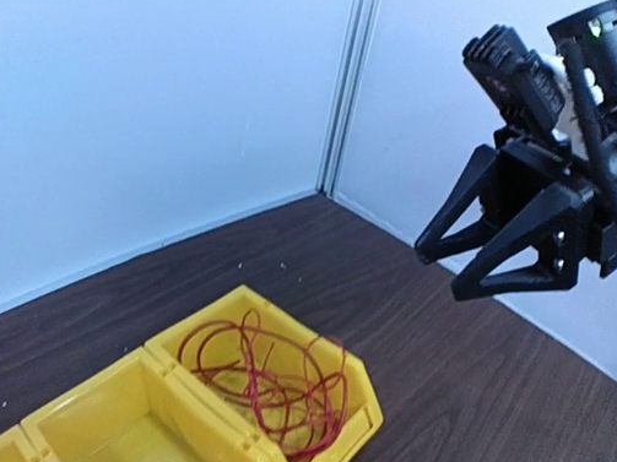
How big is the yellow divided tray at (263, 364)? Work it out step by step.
Actual size: about 18.0 cm
Edges: (208, 307), (351, 456)
Size in pixels = sqrt((351 - 208)^2 + (456 - 307)^2) = 207 px
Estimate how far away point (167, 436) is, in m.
0.333
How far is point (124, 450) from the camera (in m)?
0.312
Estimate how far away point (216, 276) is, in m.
0.525
